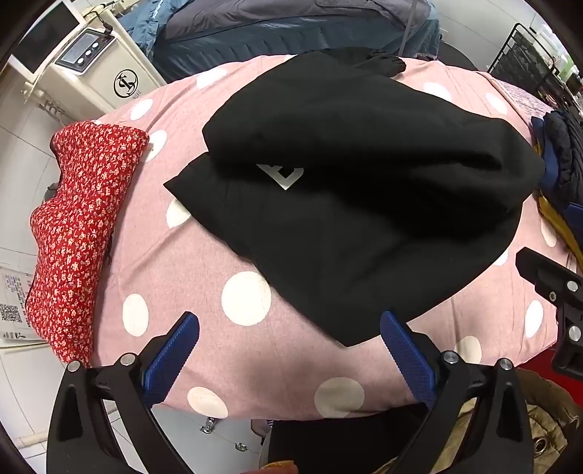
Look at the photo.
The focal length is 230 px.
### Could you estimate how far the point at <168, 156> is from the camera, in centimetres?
34.9 centimeters

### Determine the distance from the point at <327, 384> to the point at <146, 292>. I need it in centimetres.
30.3 centimeters

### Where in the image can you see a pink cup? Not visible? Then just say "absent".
absent

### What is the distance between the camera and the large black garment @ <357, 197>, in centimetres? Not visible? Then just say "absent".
23.4 centimeters

